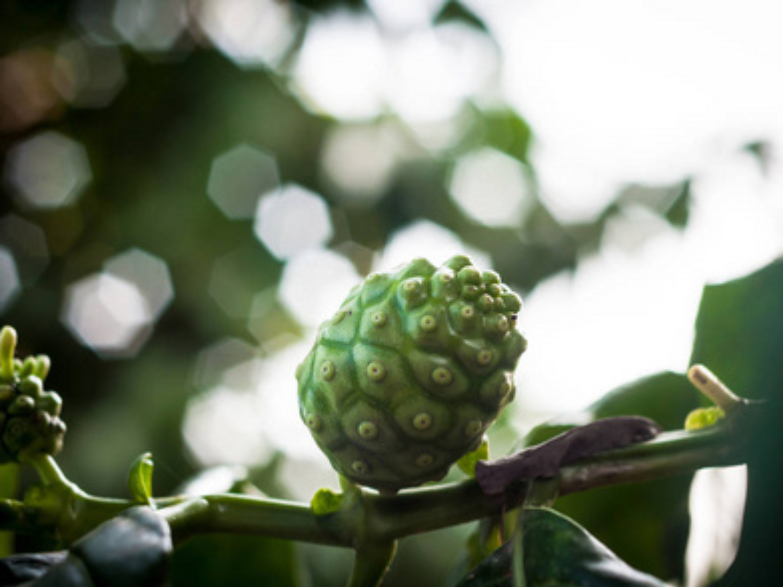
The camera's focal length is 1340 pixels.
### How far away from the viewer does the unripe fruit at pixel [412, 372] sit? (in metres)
Roughly 0.274 meters.

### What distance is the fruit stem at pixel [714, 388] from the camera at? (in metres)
Roughly 0.285 meters.

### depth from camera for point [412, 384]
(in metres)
Roughly 0.273 meters.

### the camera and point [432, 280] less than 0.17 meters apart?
No.

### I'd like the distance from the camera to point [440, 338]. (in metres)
Roughly 0.275 meters.

